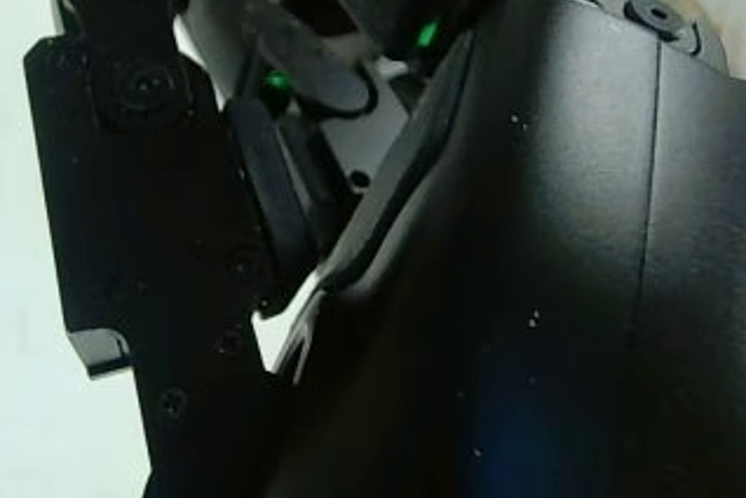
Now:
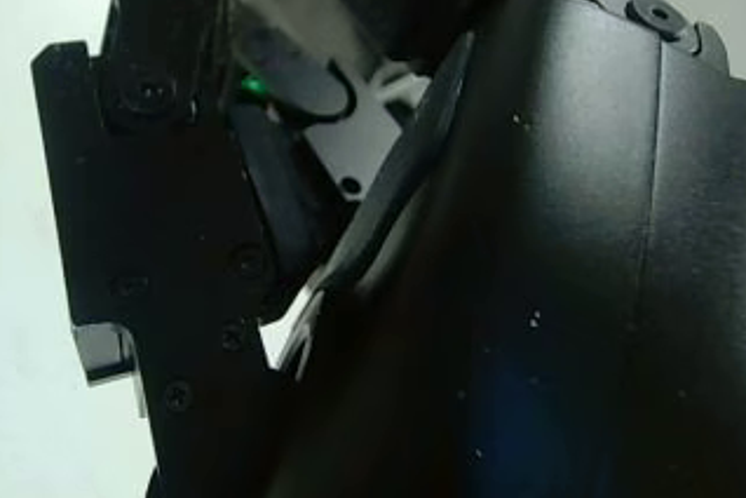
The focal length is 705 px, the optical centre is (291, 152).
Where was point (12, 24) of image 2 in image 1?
out of view
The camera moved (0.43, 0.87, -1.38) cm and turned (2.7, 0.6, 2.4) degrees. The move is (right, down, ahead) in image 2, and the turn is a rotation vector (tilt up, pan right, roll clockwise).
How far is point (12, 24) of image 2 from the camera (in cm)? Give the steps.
Match in image 1: out of view, so can't triangulate
Depth ≈ 40.6 cm
